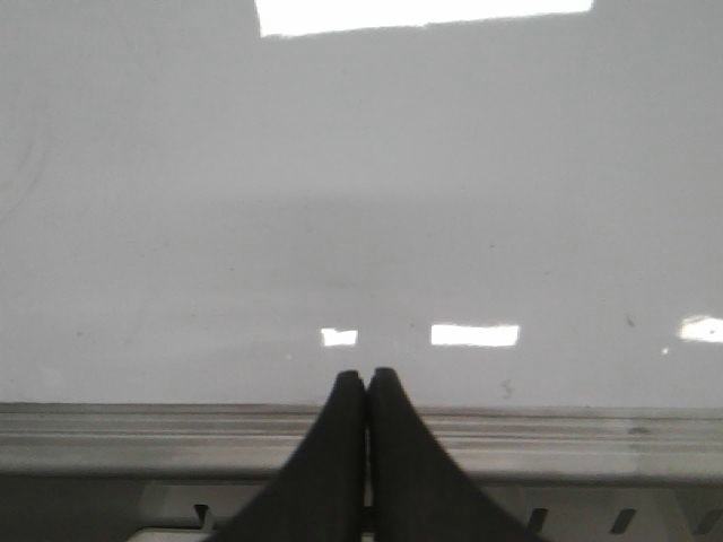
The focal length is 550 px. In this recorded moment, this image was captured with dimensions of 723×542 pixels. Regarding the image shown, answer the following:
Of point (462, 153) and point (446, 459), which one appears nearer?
point (446, 459)

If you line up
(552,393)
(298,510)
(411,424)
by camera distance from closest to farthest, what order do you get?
(298,510) < (411,424) < (552,393)

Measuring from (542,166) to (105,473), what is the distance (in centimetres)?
16.0

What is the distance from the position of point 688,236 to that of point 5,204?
20.9cm

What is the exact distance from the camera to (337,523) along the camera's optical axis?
6.4 centimetres

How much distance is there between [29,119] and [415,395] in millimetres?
148

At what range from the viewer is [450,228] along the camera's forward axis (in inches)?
6.70

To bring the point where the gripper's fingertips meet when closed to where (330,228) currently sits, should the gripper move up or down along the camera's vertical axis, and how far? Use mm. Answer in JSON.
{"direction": "up", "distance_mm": 41}

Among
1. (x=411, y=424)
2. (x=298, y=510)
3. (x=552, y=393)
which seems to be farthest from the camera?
(x=552, y=393)

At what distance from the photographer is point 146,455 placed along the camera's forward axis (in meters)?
0.164

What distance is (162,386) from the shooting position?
16.8cm

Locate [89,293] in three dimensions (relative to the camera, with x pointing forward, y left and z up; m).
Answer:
(0.172, 0.085, -0.010)

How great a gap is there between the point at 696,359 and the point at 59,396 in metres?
0.191

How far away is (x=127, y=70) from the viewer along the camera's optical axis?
176 millimetres

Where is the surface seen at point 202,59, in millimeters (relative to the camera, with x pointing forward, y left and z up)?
(176, 51, 63)

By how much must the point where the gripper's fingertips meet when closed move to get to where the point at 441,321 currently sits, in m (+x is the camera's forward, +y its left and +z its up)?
(0.051, -0.022, 0.013)

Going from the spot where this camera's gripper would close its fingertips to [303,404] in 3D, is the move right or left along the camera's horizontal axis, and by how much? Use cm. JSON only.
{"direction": "left", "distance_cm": 2.0}

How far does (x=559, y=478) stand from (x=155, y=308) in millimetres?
129

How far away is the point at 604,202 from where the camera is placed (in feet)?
0.554

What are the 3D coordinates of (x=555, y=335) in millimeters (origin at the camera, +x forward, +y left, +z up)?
(167, -57, -23)

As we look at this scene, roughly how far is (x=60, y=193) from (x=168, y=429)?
8.0cm

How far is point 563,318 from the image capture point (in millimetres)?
167

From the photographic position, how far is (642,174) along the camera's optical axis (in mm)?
169

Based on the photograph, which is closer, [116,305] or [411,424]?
[411,424]

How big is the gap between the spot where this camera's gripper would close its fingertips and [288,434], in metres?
0.056

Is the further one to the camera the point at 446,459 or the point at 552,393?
the point at 552,393

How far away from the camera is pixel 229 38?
176mm
